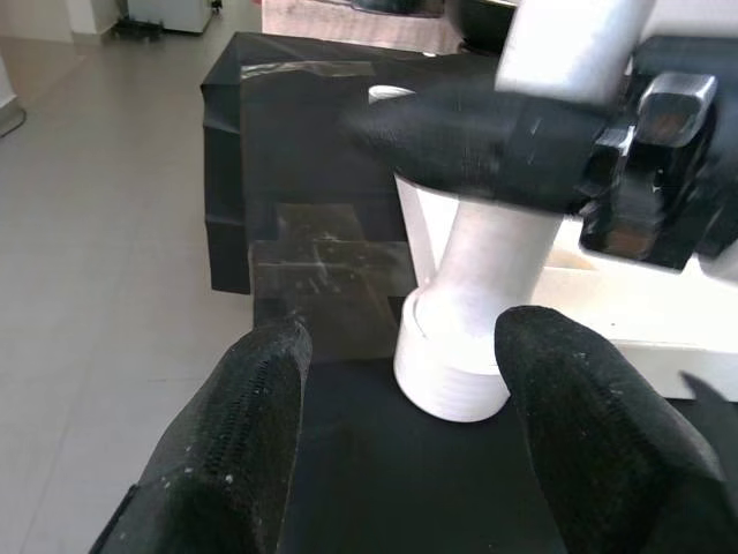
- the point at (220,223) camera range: 92.8 cm.
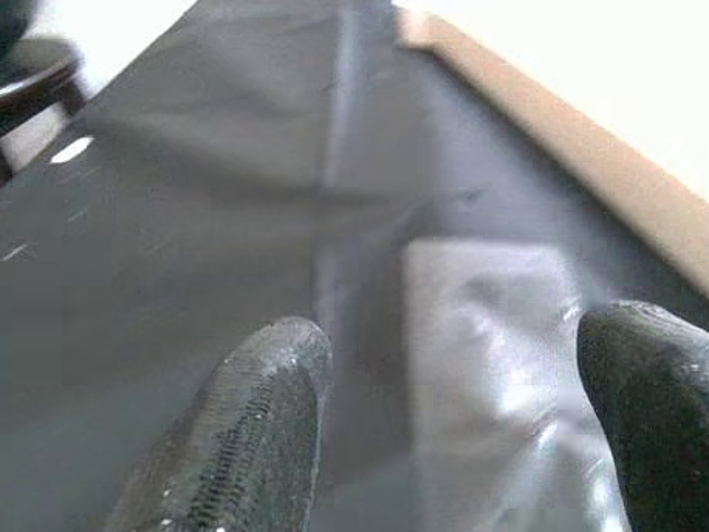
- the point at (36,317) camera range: 26.8 cm.
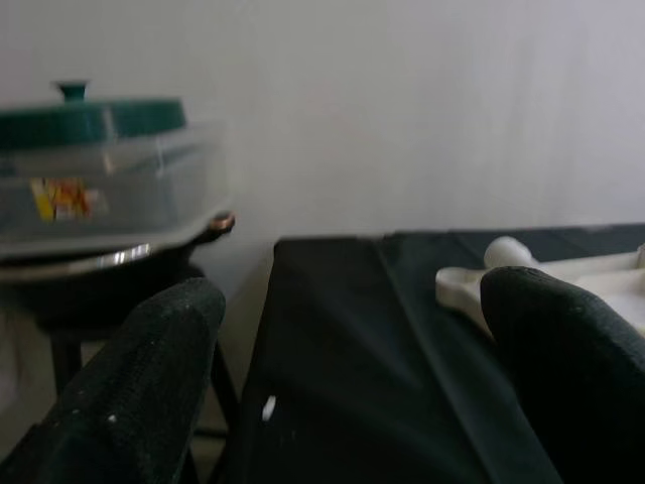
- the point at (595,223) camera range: 84.7 cm.
